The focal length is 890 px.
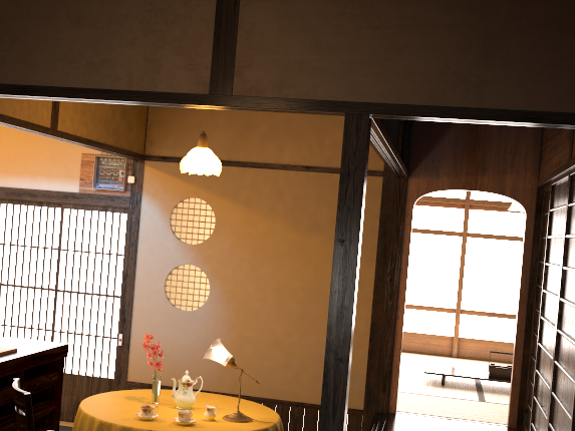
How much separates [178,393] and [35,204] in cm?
318

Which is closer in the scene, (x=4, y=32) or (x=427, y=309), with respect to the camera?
(x=4, y=32)

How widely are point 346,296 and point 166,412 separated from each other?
235 cm

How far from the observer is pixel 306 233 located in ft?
25.3

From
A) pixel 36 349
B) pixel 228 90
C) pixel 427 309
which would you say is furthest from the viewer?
pixel 427 309

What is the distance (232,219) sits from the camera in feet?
25.7

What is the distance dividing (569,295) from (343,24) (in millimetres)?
2360

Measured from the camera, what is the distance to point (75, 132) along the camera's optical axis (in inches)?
256

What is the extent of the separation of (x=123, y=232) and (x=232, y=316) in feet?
8.39

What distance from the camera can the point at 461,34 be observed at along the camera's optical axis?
371 centimetres

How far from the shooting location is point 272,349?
7.75m

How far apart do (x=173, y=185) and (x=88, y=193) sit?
2.63ft

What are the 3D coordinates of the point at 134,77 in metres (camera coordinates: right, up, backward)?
(-0.68, 0.61, -3.95)

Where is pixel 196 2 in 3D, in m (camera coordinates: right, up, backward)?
(-0.40, 0.93, -3.91)

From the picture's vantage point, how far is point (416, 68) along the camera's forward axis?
3.73 metres

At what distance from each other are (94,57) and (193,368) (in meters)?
4.40

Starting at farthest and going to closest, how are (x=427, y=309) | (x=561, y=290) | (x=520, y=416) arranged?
(x=427, y=309)
(x=520, y=416)
(x=561, y=290)

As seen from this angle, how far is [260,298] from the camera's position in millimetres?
7775

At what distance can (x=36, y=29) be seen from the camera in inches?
159

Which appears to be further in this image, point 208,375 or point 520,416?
point 208,375

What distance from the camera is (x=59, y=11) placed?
4018mm

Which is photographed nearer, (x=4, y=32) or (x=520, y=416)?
(x=4, y=32)

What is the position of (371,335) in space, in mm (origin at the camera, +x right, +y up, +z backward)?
(718, -1024, -7593)
